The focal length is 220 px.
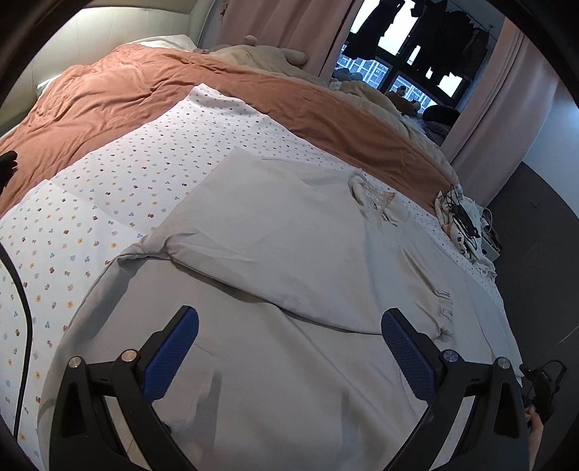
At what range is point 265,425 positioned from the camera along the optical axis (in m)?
0.136

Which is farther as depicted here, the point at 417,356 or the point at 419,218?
the point at 419,218

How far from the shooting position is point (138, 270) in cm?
18.7

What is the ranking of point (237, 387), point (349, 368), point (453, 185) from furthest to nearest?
1. point (453, 185)
2. point (349, 368)
3. point (237, 387)

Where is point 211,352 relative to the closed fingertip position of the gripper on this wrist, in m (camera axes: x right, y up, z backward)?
(-0.063, -0.055, -0.036)

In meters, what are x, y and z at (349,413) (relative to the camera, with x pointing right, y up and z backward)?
(0.058, -0.155, -0.160)

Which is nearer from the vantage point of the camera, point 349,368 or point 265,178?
point 349,368

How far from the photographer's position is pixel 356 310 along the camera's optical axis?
248mm

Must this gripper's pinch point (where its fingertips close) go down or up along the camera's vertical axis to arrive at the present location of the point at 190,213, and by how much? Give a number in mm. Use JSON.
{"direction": "up", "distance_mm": 74}

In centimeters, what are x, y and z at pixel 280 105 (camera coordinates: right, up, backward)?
(-1.9, 40.3, -55.4)

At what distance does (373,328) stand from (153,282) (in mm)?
244

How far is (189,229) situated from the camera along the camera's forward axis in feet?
0.748

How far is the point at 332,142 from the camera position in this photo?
602 millimetres

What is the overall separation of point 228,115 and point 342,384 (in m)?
0.618

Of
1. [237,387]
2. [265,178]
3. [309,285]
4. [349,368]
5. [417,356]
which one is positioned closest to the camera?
[417,356]

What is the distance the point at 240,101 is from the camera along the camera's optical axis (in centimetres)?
50.4

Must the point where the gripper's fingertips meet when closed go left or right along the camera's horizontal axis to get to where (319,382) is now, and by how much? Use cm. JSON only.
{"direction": "right", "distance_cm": 3.0}

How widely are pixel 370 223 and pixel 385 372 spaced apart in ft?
0.916

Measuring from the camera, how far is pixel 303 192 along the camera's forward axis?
0.382m

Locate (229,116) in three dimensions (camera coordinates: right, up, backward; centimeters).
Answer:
(-15.3, 34.4, -51.0)

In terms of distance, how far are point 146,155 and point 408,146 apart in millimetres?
749

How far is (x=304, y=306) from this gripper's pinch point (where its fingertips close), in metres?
0.105

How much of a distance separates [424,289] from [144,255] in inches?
16.38

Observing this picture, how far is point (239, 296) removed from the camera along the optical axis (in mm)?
215

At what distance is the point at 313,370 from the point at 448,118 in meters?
2.058

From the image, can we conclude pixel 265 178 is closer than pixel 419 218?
Yes

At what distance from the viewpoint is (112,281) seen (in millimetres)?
155
